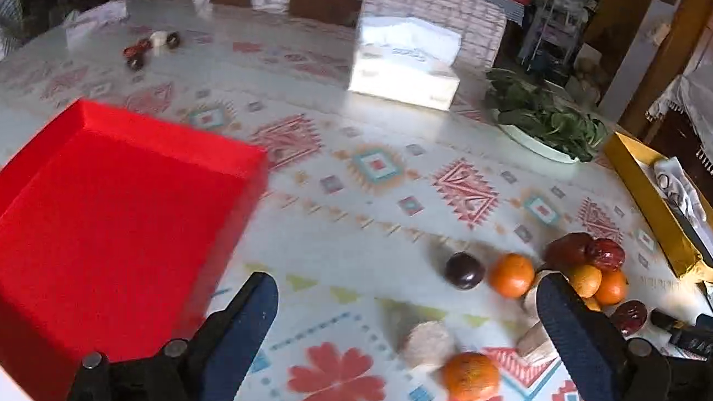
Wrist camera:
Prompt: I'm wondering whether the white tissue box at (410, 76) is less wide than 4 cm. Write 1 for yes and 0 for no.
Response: 0

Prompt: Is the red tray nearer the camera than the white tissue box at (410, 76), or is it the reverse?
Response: the red tray

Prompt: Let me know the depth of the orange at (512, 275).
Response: 23.2 cm

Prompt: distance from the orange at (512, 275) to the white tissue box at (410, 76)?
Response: 27.8 cm

